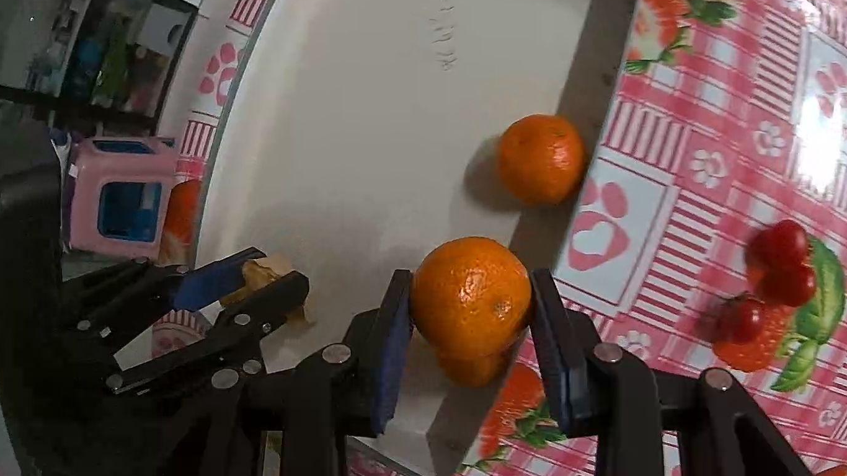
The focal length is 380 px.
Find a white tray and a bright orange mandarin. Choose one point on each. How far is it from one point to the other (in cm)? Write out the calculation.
White tray: at (412, 30), depth ≈ 20.1 cm
Bright orange mandarin: at (539, 152), depth ≈ 14.6 cm
Offset across the image ≈ 9.6 cm
Depth offset = 20.1 − 14.6 = 5.5 cm
Total distance = √(offset across the image² + depth offset²) = √(9.6² + 5.5²) = 11.1 cm
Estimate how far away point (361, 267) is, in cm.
20.1
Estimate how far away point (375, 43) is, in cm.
20.7
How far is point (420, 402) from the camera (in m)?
0.188
